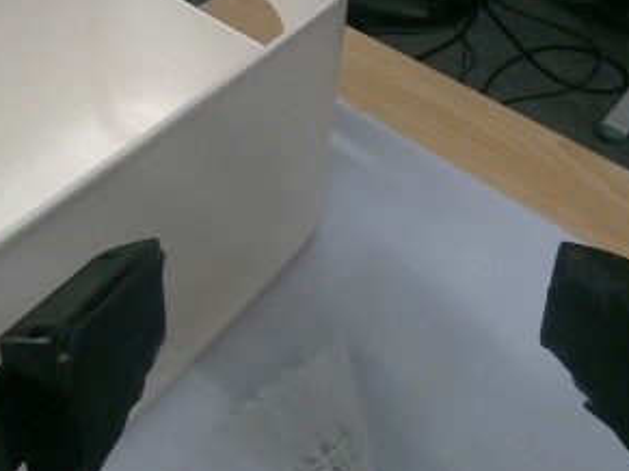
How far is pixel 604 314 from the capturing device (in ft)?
0.247

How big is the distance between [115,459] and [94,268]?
158 millimetres

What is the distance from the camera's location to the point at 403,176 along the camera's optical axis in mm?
291

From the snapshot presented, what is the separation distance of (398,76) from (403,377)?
247 mm

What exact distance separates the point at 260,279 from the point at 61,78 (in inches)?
6.73

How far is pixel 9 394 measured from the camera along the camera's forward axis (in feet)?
0.200

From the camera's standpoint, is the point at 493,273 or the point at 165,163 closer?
the point at 165,163

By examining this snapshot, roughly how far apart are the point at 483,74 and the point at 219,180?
4.503 ft

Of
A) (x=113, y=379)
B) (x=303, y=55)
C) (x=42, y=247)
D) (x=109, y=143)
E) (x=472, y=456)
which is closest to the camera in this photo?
(x=113, y=379)

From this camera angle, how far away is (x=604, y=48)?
1.410 meters

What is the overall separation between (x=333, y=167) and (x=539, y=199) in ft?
0.456

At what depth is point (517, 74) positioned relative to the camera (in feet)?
4.390

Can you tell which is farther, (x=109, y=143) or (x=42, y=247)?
(x=109, y=143)

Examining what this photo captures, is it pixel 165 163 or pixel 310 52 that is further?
pixel 310 52

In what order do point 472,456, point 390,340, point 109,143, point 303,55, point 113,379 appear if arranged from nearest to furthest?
point 113,379 < point 303,55 < point 472,456 < point 390,340 < point 109,143

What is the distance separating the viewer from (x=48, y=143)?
27.9cm

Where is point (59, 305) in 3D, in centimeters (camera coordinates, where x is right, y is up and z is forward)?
(-3.7, -1.0, 6.6)

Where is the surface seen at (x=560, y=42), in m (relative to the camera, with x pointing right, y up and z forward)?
(0.740, 0.581, 1.424)

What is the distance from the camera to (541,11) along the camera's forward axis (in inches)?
59.14

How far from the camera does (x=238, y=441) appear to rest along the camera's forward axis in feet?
0.668

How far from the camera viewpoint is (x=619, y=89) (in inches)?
51.53

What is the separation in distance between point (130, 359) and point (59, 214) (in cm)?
3.7

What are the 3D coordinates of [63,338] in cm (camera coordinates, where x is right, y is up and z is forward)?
(-3.3, -1.3, 6.0)
